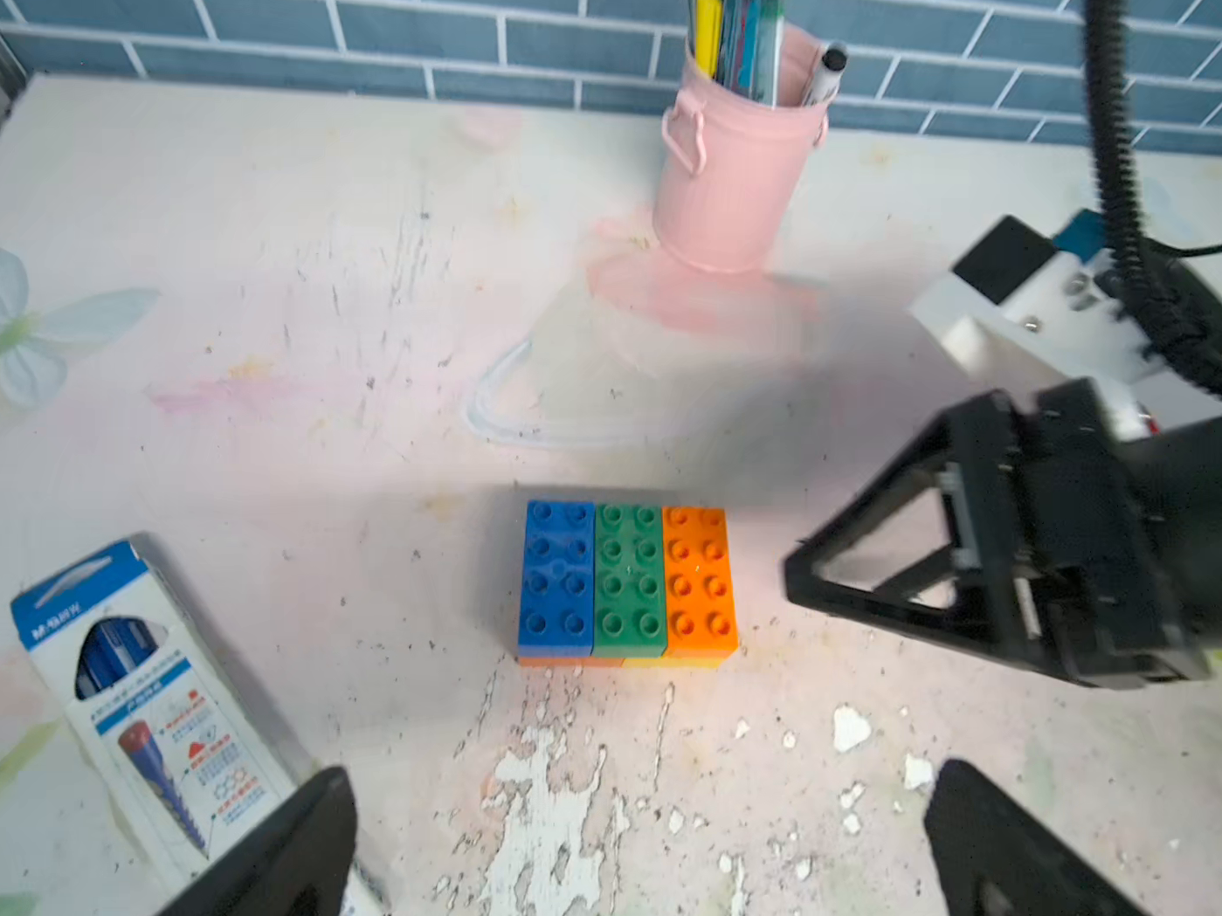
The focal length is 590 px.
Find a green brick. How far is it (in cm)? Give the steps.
Location: (629, 602)
Opposite edges: (595, 580), (662, 582)
Size in pixels = √((662 - 595)² + (582 - 580)²) = 67 px
Real size ≈ 3.1 cm
Distance from the camera = focal length × real size / size in pixels = 590 × 3.1 / 67 = 27.3 cm
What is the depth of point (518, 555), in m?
0.306
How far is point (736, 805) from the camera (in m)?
0.265
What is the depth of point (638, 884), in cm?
24.5
